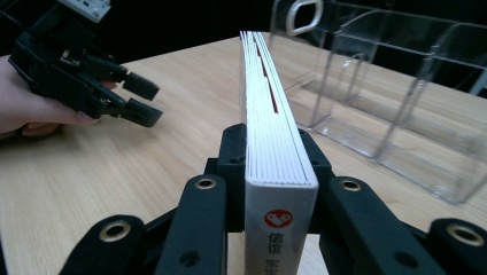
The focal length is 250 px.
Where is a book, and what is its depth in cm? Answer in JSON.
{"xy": [270, 120], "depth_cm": 9.5}
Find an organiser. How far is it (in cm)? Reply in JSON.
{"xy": [396, 91], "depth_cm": 41.4}
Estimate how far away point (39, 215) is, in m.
0.205
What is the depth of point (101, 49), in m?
0.285
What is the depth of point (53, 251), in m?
0.182
